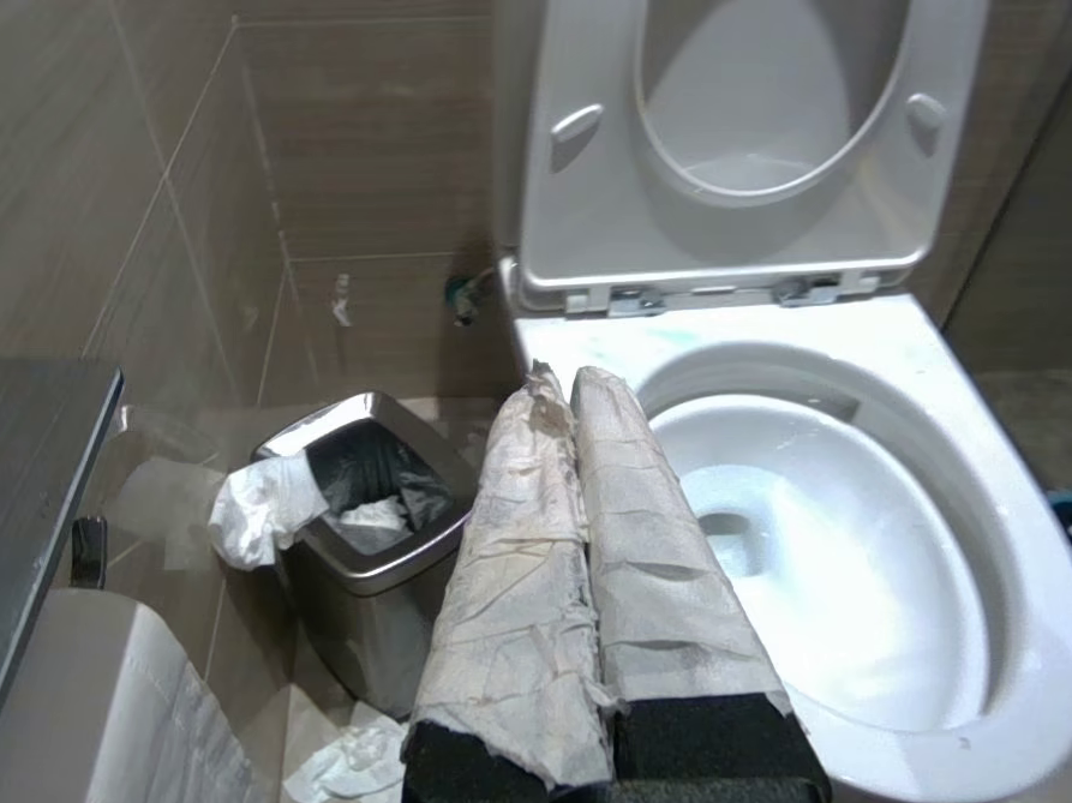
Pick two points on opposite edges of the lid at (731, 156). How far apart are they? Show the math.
Real span: about 38.2 cm
Edge pixels: (526, 156), (954, 156)
Apparent span = 954 - 526 = 428 px
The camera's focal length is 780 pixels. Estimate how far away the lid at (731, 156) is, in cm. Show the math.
Depth = focal length * real span / apparent span = 780 * 38.2 / 428 = 69.6 cm
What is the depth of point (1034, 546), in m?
0.56
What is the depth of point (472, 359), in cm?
124.5
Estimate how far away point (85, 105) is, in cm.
47.3
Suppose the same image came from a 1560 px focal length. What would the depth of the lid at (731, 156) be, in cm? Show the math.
Depth = focal length * real span / apparent span = 1560 * 38.2 / 428 = 139.2 cm
